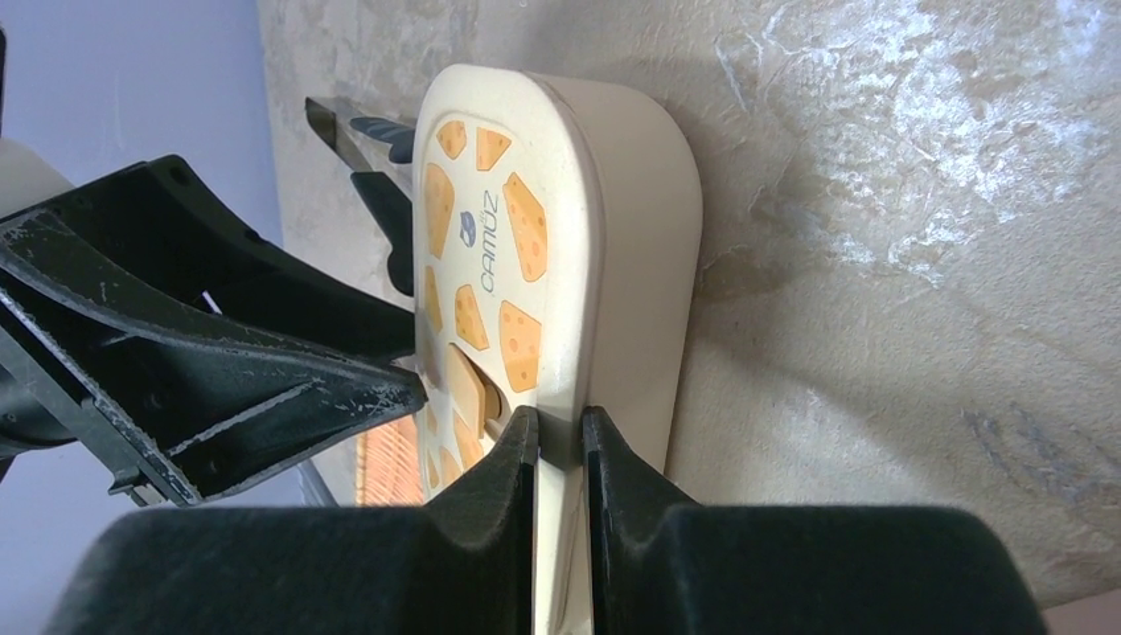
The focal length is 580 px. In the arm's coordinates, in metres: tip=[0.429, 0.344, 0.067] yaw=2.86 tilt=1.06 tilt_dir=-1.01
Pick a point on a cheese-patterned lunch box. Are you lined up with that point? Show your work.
Cheese-patterned lunch box: at (558, 184)
Going straight down, the gripper lands at: (644, 404)
Error right in the picture ≈ 0.007 m (as if seen from straight overhead; perspective puts the point's pixel left of the landing spot)
Error up in the picture ≈ 0.060 m
Picture right, in the arm's axes = (cos(yaw), sin(yaw)) = (cos(2.86), sin(2.86)) = (-0.961, 0.278)
Picture up, in the arm's axes = (-sin(yaw), cos(yaw)) = (-0.278, -0.961)
Move = error right * picture right + error up * picture up = 0.007 * (-0.961, 0.278) + 0.060 * (-0.278, -0.961) = (-0.023, -0.056) m
Goal = tip + move = (0.429, 0.344) + (-0.023, -0.056) = (0.406, 0.288) m
Distance to move = sqrt((-0.023)^2 + (-0.056)^2) = 0.061 m
Lined up (within 0.02 m)? 0.061 >= 0.02, so no
